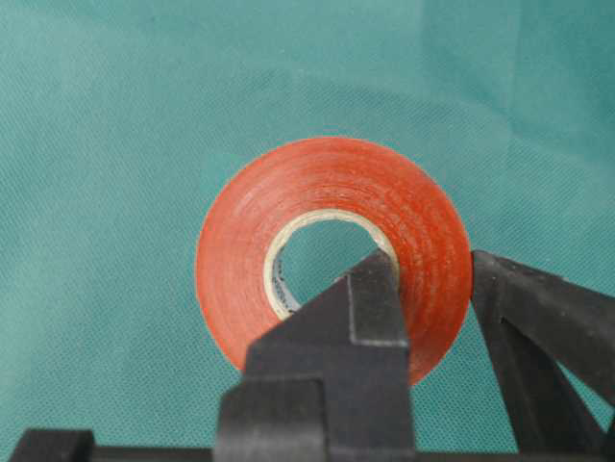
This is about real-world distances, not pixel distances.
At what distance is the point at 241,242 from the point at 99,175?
0.10 meters

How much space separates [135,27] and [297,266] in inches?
4.36

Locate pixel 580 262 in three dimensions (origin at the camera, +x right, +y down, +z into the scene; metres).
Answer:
(0.109, 0.009, 0.244)

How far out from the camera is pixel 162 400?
0.711 ft

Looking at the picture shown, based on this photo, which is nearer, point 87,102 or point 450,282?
point 450,282

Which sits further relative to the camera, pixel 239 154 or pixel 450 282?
pixel 239 154

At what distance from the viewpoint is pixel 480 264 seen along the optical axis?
0.501 feet

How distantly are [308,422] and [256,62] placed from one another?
0.634 ft

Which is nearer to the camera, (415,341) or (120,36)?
(415,341)

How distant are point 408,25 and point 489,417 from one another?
6.16 inches

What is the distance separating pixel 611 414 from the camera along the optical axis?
233mm

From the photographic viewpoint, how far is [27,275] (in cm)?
21.7

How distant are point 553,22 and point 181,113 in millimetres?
161

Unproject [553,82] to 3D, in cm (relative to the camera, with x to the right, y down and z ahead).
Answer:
(10.3, -6.5, 25.9)

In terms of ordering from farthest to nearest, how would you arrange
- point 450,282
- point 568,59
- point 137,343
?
point 568,59, point 137,343, point 450,282

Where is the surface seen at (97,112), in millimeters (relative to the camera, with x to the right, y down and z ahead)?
(-76, -47, 230)

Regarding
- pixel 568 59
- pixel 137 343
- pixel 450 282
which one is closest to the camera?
pixel 450 282

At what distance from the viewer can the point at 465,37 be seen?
0.26 metres

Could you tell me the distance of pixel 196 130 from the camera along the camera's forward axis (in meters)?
0.23

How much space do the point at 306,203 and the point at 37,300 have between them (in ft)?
0.38

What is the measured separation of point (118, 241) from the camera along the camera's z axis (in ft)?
0.73

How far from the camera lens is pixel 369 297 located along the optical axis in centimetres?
10.6

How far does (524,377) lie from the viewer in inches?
5.24
